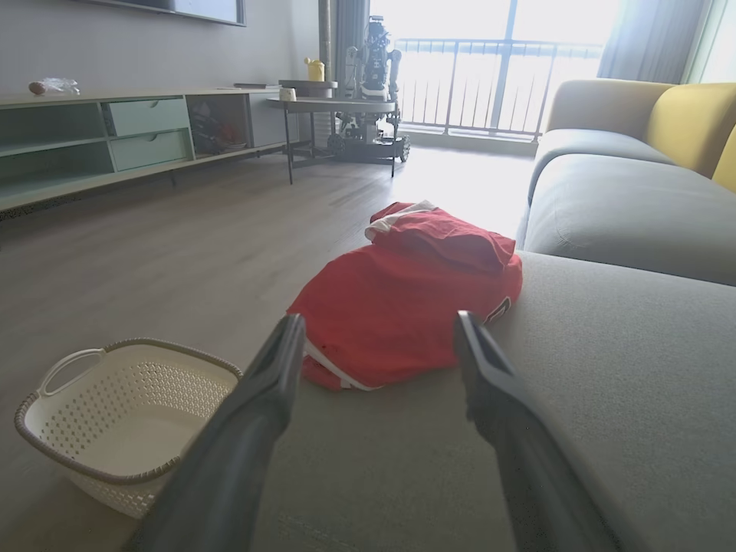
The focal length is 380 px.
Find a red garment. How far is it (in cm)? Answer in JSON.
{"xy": [435, 269], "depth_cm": 32.8}
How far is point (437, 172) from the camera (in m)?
2.525
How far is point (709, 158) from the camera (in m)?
1.344
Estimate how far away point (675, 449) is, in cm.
24.1
